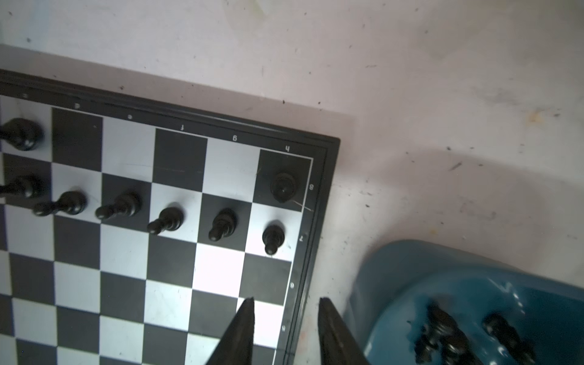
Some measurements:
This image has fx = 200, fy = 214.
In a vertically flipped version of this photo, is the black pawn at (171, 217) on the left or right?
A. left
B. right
A. left
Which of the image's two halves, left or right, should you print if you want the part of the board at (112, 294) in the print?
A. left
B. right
A. left
